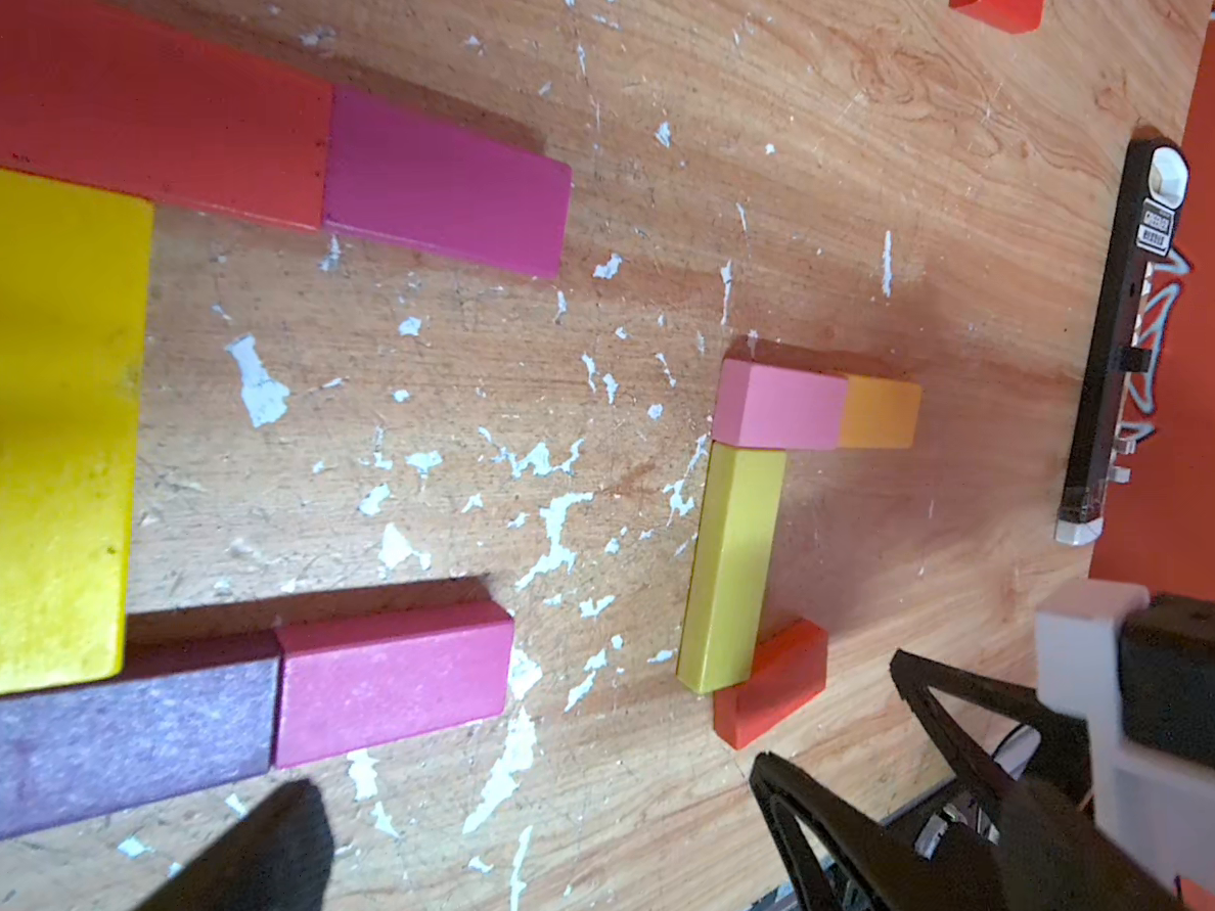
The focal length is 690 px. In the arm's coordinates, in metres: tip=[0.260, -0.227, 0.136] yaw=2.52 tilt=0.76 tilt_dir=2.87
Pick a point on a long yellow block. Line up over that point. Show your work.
Long yellow block: pixel (39, 252)
Spot straight below the gripper: (365, 550)
Offset right in the picture ≈ -0.053 m
Offset up in the picture ≈ 0.072 m
Picture right, in the arm's axes = (cos(yaw), sin(yaw)) = (cos(2.52), sin(2.52)) = (-0.813, 0.582)
Picture up, in the arm's axes = (-sin(yaw), cos(yaw)) = (-0.582, -0.813)
Move = offset right × picture right + offset up × picture up = -0.053 × (-0.813, 0.582) + 0.072 × (-0.582, -0.813) = (0.001, -0.089) m
New position = tip + move = (0.260, -0.227) + (0.001, -0.089) = (0.261, -0.316) m
Length of the move = √(0.001² + (-0.089)²) = 0.089 m
Lined up before moving (within 0.02 m)? 0.089 ≥ 0.02, so no
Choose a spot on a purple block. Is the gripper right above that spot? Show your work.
Purple block: pixel (428, 187)
Spot straight below the gripper: (365, 550)
Offset right in the picture ≈ 0.016 m
Offset up in the picture ≈ 0.085 m
Picture right, in the arm's axes = (cos(yaw), sin(yaw)) = (cos(2.52), sin(2.52)) = (-0.813, 0.582)
Picture up, in the arm's axes = (-sin(yaw), cos(yaw)) = (-0.582, -0.813)
Move = offset right × picture right + offset up × picture up = 0.016 × (-0.813, 0.582) + 0.085 × (-0.582, -0.813) = (-0.062, -0.060) m
New position = tip + move = (0.260, -0.227) + (-0.062, -0.060) = (0.198, -0.287) m
Length of the move = √((-0.062)² + (-0.060)²) = 0.086 m
Lined up (within 0.02 m)? 0.086 ≥ 0.02, so no
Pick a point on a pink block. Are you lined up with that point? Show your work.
Pink block: pixel (387, 678)
Spot straight below the gripper: (365, 550)
Offset right in the picture ≈ -0.002 m
Offset up in the picture ≈ -0.028 m
Picture right, in the arm's axes = (cos(yaw), sin(yaw)) = (cos(2.52), sin(2.52)) = (-0.813, 0.582)
Picture up, in the arm's axes = (-sin(yaw), cos(yaw)) = (-0.582, -0.813)
Move = offset right × picture right + offset up × picture up = -0.002 × (-0.813, 0.582) + (-0.028) × (-0.582, -0.813) = (0.018, 0.022) m
New position = tip + move = (0.260, -0.227) + (0.018, 0.022) = (0.278, -0.205) m
Length of the move = √(0.018² + 0.022²) = 0.028 m
Lined up (within 0.02 m)? 0.028 ≥ 0.02, so no
